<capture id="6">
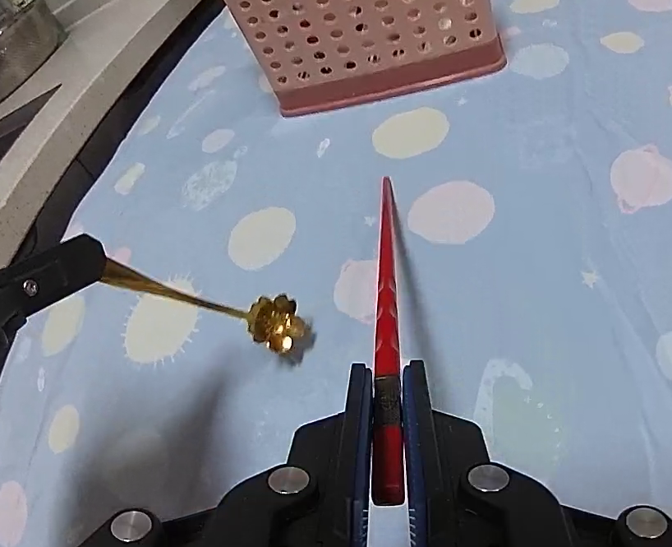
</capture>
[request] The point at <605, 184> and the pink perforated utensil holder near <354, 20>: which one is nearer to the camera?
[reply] The point at <605, 184>
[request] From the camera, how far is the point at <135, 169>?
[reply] 433 mm
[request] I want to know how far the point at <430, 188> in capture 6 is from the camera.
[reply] 291 mm
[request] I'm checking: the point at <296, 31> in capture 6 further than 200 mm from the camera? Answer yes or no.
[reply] Yes
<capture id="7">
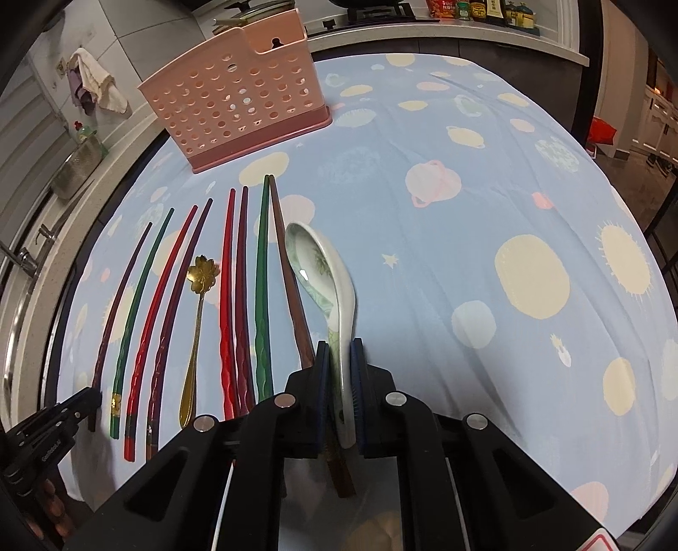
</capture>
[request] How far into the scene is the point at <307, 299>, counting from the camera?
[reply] 146 mm
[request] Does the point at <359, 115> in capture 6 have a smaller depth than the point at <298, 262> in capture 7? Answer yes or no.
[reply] No
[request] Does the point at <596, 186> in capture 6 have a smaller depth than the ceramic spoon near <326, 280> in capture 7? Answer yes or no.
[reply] No
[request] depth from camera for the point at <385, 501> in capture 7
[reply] 86 mm
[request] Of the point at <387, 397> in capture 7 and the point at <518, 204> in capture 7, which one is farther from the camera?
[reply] The point at <518, 204> in capture 7
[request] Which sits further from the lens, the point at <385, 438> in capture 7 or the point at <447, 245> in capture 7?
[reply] The point at <447, 245> in capture 7
